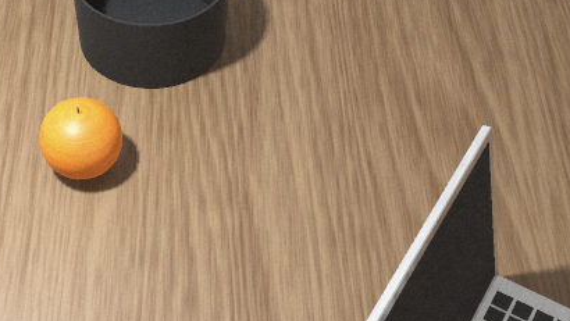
How much distance separates the camera from pixel (52, 145)? (Unit: m)
1.010 m
How much distance separates the camera from pixel (121, 113)? (Unit: m)
1.119 m
How much distance separates the camera from pixel (566, 161)? (Unit: m)
1.120 m
How much distance separates the camera from pixel (223, 186)? (Unit: m)
1.066 m
How much distance separates the camera from pixel (29, 24)? (Unit: m)
1.195 m
How much distance separates the camera from pixel (530, 311)? (Unit: m)
0.985 m
Depth reading at pixel (195, 142)? (Unit: m)
1.101 m
How far off is pixel (121, 113) from pixel (52, 145)? (Unit: m)
0.126 m
